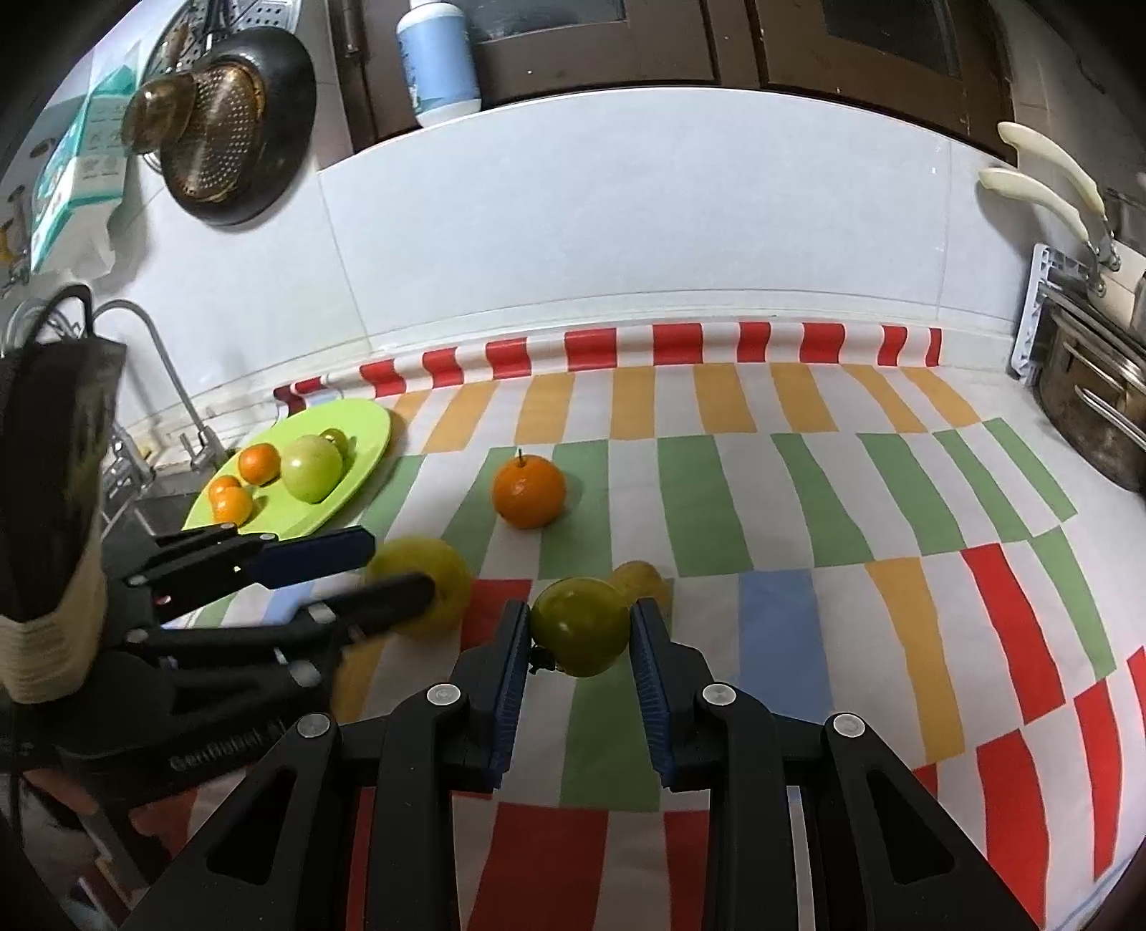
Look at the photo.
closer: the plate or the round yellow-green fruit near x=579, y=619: The round yellow-green fruit.
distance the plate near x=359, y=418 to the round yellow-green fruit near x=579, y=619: 0.32 m.
